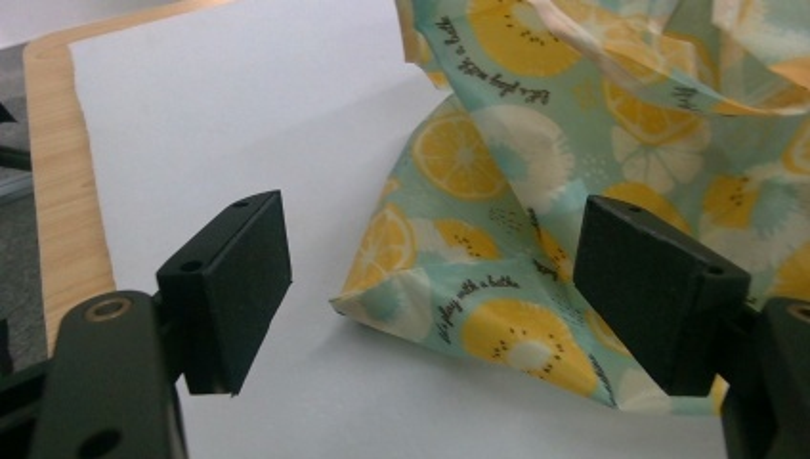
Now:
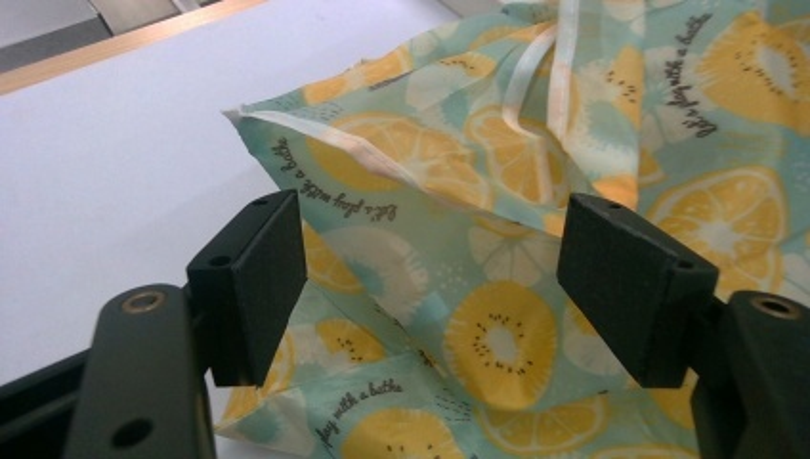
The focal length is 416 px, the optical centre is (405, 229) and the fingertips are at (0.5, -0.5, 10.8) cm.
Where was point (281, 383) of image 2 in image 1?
[405, 263]
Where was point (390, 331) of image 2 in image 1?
[506, 237]
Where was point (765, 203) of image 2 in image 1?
out of view
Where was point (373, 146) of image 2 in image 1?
[554, 5]
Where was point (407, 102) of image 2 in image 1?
out of view
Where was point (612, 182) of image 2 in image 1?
[795, 64]
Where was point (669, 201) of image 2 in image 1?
out of view
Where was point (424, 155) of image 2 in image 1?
[601, 20]
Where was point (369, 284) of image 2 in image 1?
[511, 168]
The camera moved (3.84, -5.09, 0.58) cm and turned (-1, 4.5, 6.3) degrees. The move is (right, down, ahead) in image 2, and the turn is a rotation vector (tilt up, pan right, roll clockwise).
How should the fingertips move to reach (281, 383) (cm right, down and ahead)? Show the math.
Match in image 1: (405, 263)
Lens distortion: small
Corrected for the turn = (405, 263) rotated by (1, -4.5, -6.3) degrees = (376, 257)
Parallax in y = 257 − 383 = -126 px
Pixels from centre = 257 − 229 = 28 px
Depth = (focal length × move down − pixels from centre × move ahead) ÷ parallax = (416 × (-5.09) − 28 × 0.58) ÷ (-126) = (-2117.44 − 16.24) ÷ (-126) = -2133.68 ÷ (-126) = 16.9 cm
Right of the camera = (x − centre x) × depth ÷ focal length = (281 − 405) × 16.9 ÷ 416 = -5.0 cm
Down from the camera = (y − centre y) × depth ÷ focal length = (383 − 229) × 16.9 ÷ 416 = 6.3 cm
From the fingertips = (right, down, depth) − fingertips = (-5.0, 6.3, 16.9) − (0.5, -0.5, 10.8) = (-5.5, 6.8, 6.1) cm
Would closing now pinch that exact spot? no
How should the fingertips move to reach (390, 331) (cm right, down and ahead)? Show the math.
Match in image 1: (506, 237)
Lens distortion: small
Corrected for the turn = (506, 237) rotated by (1, -4.5, -6.3) degrees = (472, 221)
Parallax in y = 221 − 331 = -110 px
Pixels from centre = 221 − 229 = -8 px
Depth = (focal length × move down − pixels from centre × move ahead) ÷ parallax = (416 × (-5.09) − (-8) × 0.58) ÷ (-110) = (-2117.44 − (-4.64)) ÷ (-110) = -2112.8 ÷ (-110) = 19.2 cm
Right of the camera = (x − centre x) × depth ÷ focal length = (390 − 405) × 19.2 ÷ 416 = -0.7 cm
Down from the camera = (y − centre y) × depth ÷ focal length = (331 − 229) × 19.2 ÷ 416 = 4.7 cm
From the fingertips = (right, down, depth) − fingertips = (-0.7, 4.7, 19.2) − (0.5, -0.5, 10.8) = (-1.2, 5.2, 8.4) cm
Would closing now pinch that exact spot? no
